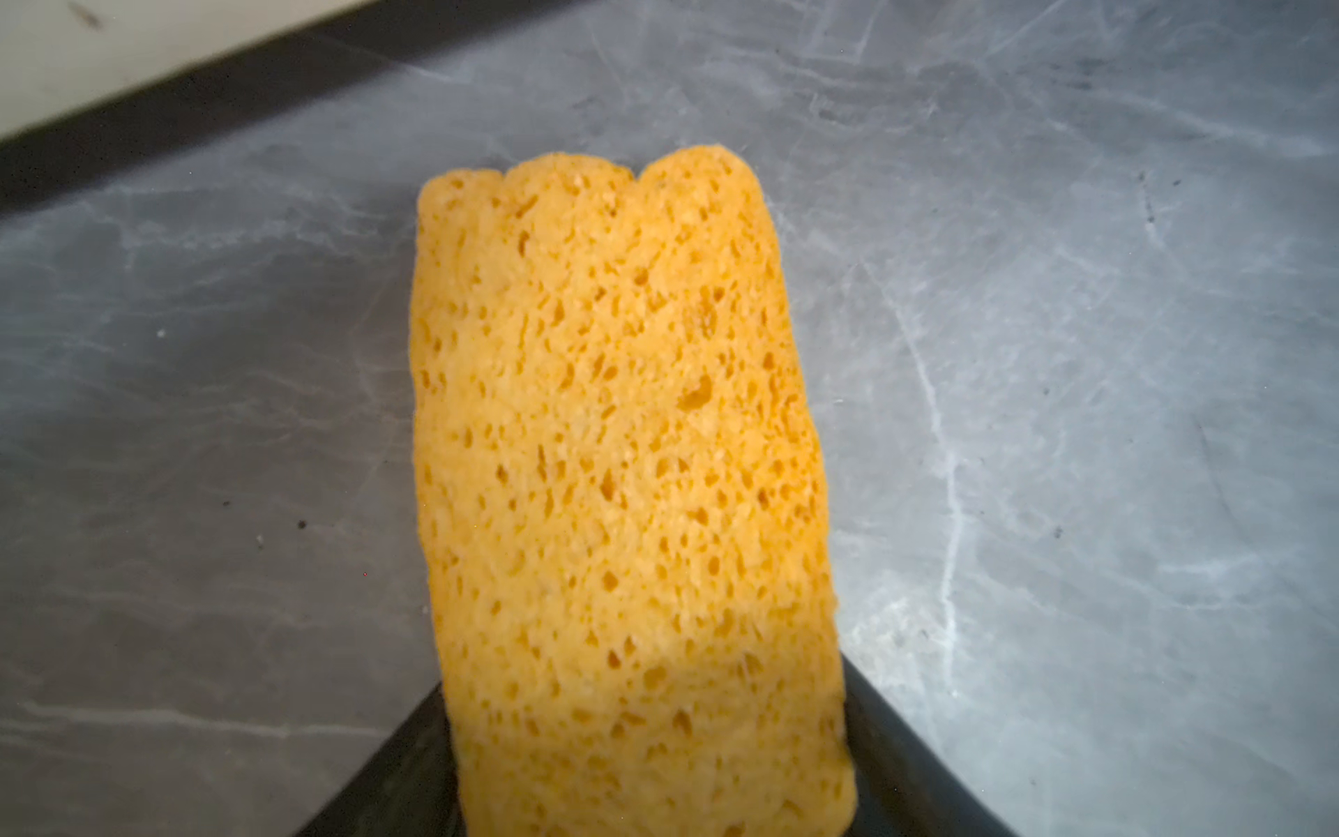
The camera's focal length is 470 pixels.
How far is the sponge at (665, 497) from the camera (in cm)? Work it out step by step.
Real span ≈ 6.6 cm
Edges: (418, 521), (825, 483)
Span in the image = √((825 − 418)² + (521 − 483)²) = 409 px
Depth = focal length × real span ÷ span in the image = 470 × 6.6 ÷ 409 = 7.6 cm
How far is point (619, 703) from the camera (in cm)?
6.8
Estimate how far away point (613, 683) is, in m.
0.07
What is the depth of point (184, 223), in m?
0.11
